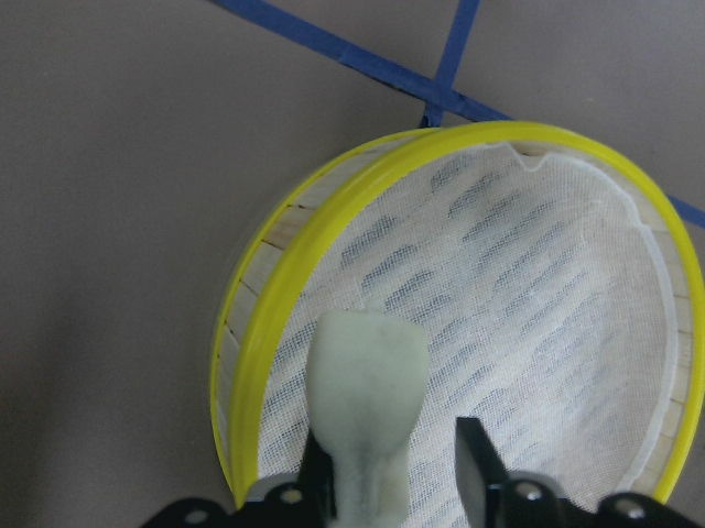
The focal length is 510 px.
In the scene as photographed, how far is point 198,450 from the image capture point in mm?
214

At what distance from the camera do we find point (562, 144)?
0.201m

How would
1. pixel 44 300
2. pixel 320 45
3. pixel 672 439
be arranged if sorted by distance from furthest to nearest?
1. pixel 672 439
2. pixel 320 45
3. pixel 44 300

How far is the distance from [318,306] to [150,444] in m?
0.092

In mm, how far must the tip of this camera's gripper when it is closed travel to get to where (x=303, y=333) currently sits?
52

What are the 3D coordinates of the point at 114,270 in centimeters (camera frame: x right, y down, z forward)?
(-9.2, 0.3, 19.3)

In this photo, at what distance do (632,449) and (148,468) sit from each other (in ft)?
0.742

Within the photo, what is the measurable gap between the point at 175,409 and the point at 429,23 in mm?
200

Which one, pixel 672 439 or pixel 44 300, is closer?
pixel 44 300

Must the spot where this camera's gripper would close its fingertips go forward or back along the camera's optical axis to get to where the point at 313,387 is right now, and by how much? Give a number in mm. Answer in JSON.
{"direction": "back", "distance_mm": 25}

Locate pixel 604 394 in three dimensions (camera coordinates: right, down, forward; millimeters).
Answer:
(124, 66, 255)

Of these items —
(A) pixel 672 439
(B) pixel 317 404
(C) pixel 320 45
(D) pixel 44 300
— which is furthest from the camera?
(A) pixel 672 439

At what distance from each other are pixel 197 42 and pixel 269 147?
47 millimetres

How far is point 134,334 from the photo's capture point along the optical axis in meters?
0.199

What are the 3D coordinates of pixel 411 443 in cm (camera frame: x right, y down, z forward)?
(2.1, 7.2, 20.2)

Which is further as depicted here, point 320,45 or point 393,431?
point 320,45

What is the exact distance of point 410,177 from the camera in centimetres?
19.8

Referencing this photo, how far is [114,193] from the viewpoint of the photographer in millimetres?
190

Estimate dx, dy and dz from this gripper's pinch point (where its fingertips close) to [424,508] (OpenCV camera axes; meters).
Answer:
(0.018, 0.052, 0.068)

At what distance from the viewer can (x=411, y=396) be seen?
0.446 feet

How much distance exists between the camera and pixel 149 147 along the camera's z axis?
192 millimetres

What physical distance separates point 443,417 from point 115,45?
0.652 feet

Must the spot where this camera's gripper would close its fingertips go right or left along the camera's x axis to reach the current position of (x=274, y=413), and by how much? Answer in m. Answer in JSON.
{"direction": "left", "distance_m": 0.041}

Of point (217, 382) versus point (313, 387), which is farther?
point (217, 382)

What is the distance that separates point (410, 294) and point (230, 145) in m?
0.095

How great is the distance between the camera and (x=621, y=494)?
4.30 inches

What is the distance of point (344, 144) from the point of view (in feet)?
0.723
